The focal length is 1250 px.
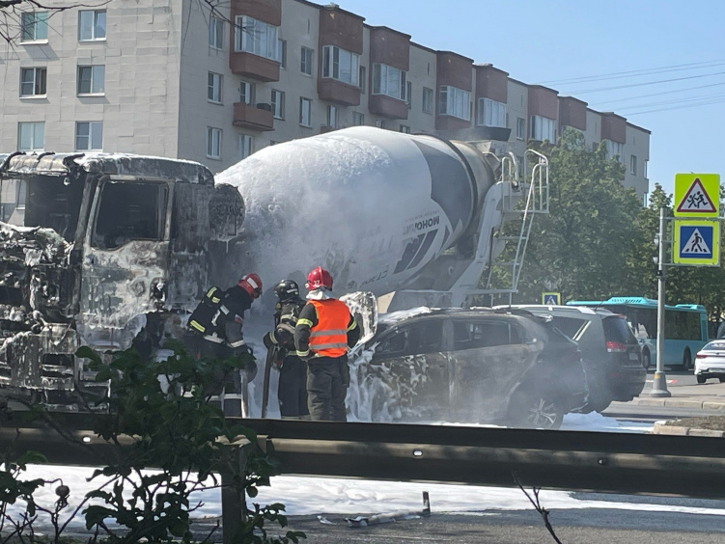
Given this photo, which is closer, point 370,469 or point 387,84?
point 370,469

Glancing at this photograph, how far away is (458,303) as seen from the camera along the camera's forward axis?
15.2 metres

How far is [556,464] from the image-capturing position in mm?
5676

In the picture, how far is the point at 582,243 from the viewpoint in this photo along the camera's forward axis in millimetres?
48936

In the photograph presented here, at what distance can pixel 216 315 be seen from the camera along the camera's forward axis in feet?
37.6

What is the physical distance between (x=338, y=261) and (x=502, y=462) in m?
7.61

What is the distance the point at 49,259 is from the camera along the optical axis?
38.4 feet

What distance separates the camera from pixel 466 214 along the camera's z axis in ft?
50.1

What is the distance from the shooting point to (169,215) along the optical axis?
11.7 meters

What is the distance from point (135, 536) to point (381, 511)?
4.32 meters

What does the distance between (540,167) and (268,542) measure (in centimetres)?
1208

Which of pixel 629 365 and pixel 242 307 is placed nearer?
pixel 242 307

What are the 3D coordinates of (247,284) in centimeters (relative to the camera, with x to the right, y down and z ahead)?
(-109, 11, 1192)

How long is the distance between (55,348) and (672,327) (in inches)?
1535

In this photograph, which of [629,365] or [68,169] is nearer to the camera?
[68,169]

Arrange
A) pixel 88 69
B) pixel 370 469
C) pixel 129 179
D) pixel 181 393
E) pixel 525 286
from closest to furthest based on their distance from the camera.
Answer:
1. pixel 181 393
2. pixel 370 469
3. pixel 129 179
4. pixel 525 286
5. pixel 88 69

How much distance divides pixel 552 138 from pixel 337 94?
1819cm

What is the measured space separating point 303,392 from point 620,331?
743 centimetres

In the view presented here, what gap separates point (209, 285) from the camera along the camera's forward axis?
39.7 feet

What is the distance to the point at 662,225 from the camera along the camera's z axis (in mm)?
24491

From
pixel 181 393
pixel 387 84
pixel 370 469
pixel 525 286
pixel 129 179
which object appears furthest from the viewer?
pixel 387 84

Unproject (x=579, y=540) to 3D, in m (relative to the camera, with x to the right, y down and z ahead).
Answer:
(1.22, 1.50, 7.04)

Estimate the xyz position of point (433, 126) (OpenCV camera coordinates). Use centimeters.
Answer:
(328, -668, 5751)
